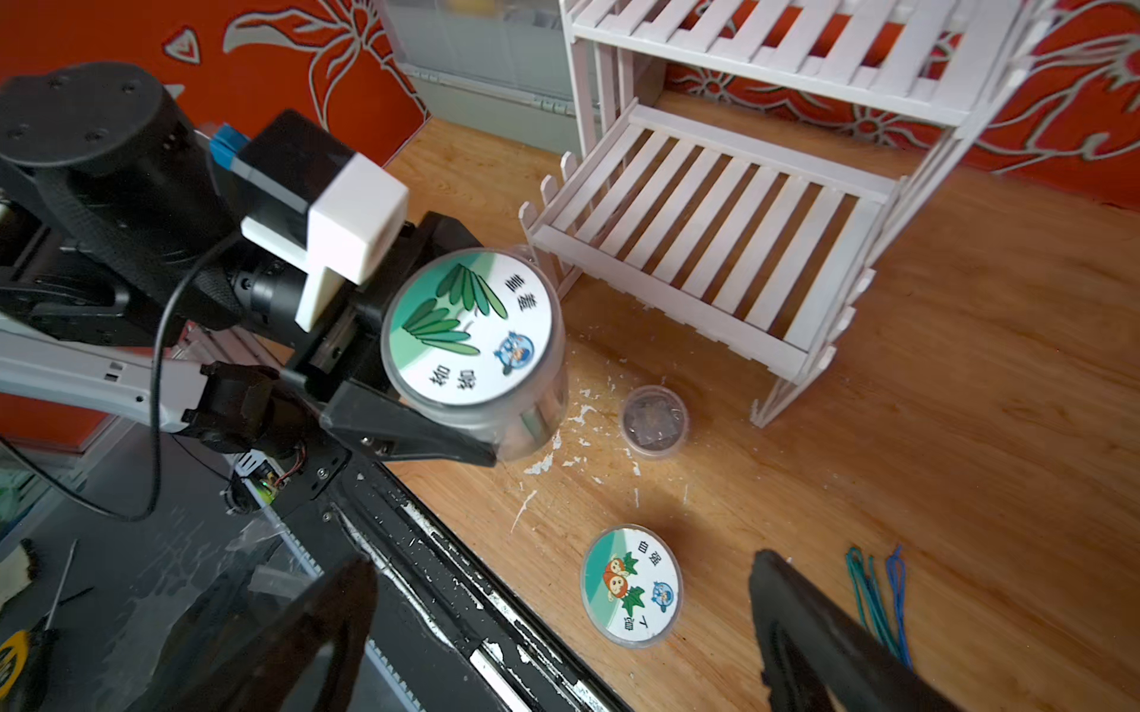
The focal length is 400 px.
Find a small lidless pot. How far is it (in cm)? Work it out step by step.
Pixel: (654, 420)
Edges: (654, 385), (654, 458)
Apparent span = 458 - 385 = 73 px
Real span ~ 7.0 cm
Depth = focal length * real span / apparent span = 400 * 7.0 / 73 = 38.4 cm
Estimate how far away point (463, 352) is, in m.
0.180
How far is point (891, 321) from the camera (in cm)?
45.2
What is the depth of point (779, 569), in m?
0.084
